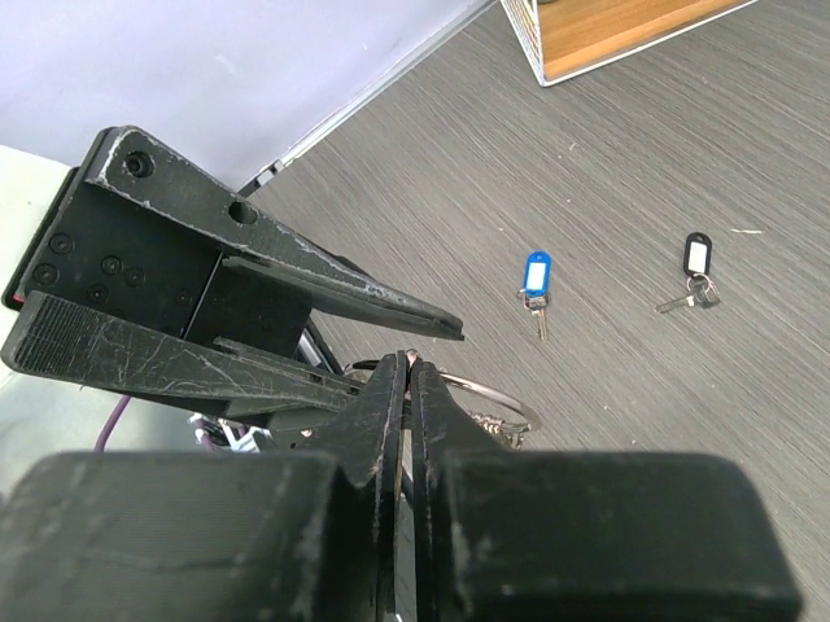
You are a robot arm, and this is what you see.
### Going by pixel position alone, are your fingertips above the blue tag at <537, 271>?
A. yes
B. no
B

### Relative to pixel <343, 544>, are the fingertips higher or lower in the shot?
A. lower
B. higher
B

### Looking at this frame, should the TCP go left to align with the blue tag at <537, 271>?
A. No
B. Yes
A

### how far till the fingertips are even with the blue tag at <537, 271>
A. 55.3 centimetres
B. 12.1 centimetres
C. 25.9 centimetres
C

